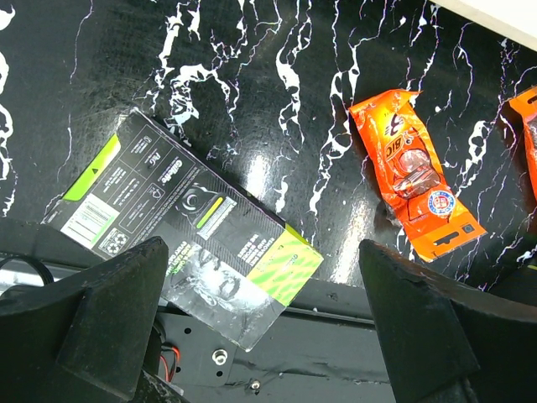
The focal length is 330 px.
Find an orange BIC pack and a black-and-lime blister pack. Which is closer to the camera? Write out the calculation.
Orange BIC pack: at (439, 224), depth ≈ 31.3 cm
Black-and-lime blister pack: at (239, 264), depth ≈ 25.0 cm
Compare the depths: 25.0 < 31.3
Closer to the camera: black-and-lime blister pack
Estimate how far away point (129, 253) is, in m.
0.118
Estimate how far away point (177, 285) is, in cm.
24.1
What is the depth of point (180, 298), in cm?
24.4
